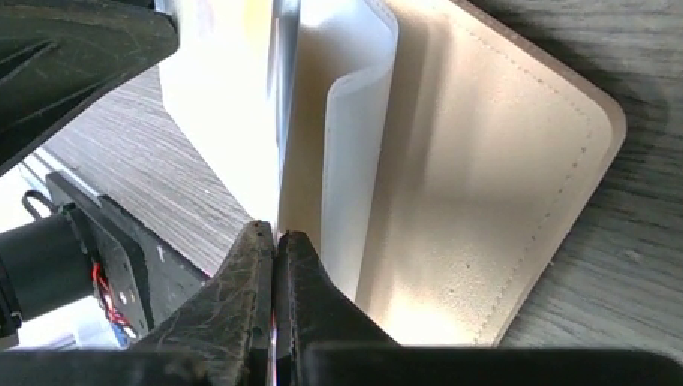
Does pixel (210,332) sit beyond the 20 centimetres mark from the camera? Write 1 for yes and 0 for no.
0
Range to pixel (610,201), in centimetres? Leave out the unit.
11
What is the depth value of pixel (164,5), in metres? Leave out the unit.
0.20
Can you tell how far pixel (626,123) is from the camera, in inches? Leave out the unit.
4
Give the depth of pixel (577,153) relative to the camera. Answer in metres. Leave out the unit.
0.11
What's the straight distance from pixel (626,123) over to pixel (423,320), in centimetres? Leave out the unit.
7
